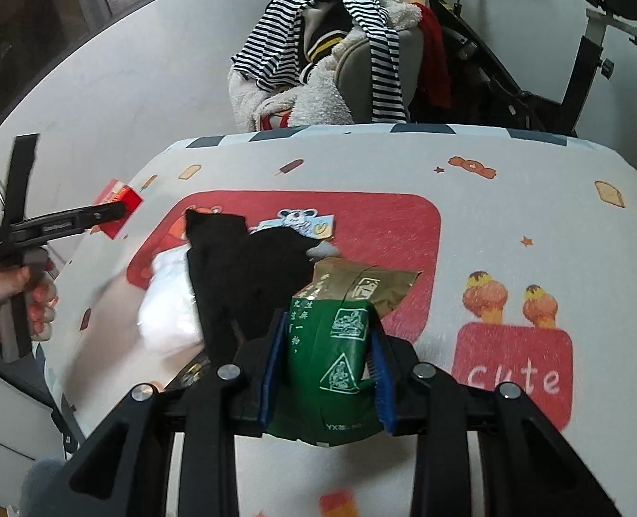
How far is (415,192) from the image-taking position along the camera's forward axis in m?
0.288

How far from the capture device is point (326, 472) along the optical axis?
0.473 ft

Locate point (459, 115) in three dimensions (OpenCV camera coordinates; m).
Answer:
(0.465, -0.471, 0.791)

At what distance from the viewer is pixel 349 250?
0.260 metres

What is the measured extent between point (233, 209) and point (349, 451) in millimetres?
303

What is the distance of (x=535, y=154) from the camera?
278 millimetres

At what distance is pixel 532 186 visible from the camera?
0.247 metres

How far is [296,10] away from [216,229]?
0.674m

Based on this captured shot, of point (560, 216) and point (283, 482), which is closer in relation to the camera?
point (283, 482)

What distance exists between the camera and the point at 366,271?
0.132 meters

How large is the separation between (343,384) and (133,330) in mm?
276

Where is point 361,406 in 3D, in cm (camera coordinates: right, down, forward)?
(1.5, 5.1, 9.0)

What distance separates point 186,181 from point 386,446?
0.486 m

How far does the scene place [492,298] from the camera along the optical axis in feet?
0.618

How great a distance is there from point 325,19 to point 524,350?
778 millimetres

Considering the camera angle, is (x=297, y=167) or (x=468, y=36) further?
(x=468, y=36)

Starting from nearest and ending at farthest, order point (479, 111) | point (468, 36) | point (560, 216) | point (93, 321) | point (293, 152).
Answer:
point (560, 216) → point (93, 321) → point (293, 152) → point (468, 36) → point (479, 111)

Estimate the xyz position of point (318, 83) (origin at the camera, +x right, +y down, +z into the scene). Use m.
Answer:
(-0.001, -0.366, 0.529)

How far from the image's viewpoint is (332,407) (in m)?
0.089

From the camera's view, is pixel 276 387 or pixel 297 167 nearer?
pixel 276 387

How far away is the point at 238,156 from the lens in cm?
46.6

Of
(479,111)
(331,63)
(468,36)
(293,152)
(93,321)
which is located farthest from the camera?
(479,111)
